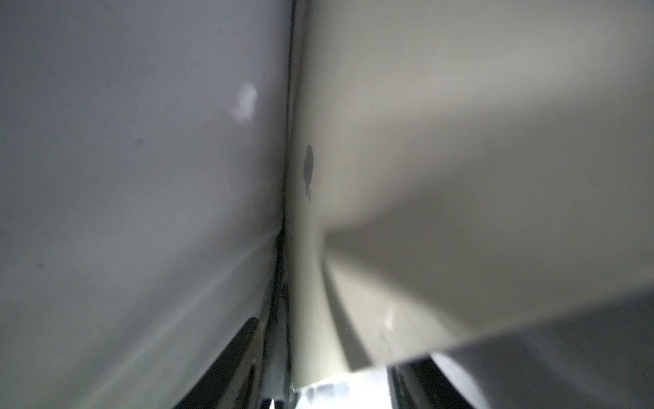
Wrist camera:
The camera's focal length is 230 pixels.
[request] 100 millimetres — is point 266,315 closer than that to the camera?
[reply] No.
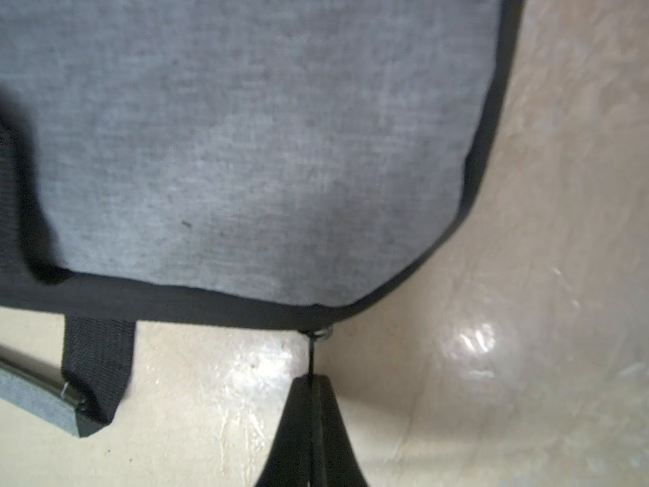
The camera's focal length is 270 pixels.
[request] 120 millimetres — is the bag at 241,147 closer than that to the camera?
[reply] Yes.
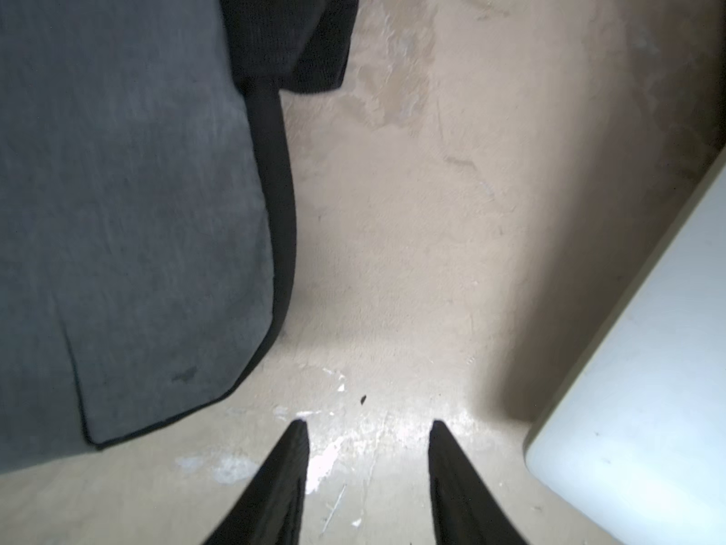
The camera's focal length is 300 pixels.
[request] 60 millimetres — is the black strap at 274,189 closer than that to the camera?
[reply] No.
